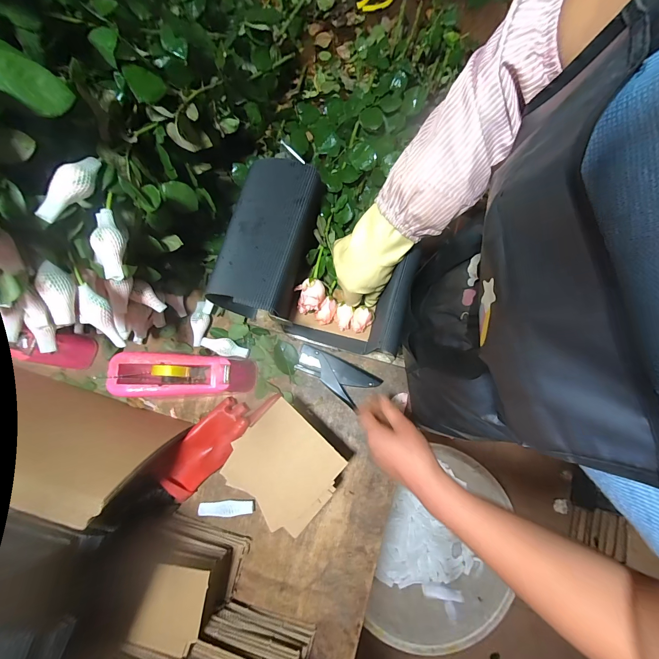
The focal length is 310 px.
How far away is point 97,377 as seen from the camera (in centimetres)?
57.0

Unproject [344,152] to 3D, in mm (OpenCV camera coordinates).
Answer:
(28, -320, 561)

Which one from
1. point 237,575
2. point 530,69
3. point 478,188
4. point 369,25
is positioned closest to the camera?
point 530,69

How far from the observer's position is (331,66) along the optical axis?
2.236 feet

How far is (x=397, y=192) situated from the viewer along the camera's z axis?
360 mm

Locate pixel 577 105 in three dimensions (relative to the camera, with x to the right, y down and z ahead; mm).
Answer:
(149, -134, 186)

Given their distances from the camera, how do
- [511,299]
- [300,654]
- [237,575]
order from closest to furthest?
[511,299], [300,654], [237,575]

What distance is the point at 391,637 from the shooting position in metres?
0.88

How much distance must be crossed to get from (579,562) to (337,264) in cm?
41.1

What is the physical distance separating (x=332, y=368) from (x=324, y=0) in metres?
0.84

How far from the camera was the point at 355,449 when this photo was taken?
54.6cm

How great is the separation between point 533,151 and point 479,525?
1.161 feet

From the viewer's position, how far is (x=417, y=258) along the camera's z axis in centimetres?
43.8

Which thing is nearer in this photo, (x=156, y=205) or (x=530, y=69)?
(x=530, y=69)

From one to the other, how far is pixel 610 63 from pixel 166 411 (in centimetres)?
66.7

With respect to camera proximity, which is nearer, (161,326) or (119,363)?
(119,363)

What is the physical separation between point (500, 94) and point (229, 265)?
1.148 feet

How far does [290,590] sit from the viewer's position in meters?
0.51

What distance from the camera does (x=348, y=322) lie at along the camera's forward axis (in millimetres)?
511

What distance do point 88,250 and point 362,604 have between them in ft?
2.13

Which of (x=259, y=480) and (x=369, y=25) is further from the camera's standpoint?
(x=369, y=25)

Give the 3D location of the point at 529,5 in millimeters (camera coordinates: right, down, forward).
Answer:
(170, -275, 262)

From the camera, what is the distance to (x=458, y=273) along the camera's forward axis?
13.81 inches
